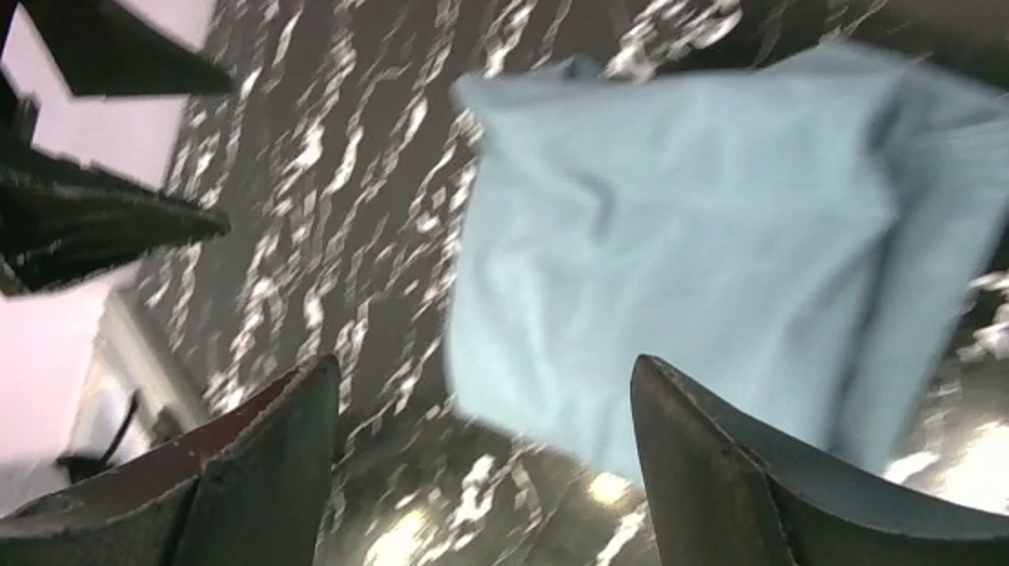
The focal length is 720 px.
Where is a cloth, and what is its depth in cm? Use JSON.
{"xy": [778, 230], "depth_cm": 30.5}
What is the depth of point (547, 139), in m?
0.370
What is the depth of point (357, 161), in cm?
56.2
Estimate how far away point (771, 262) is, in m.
0.305
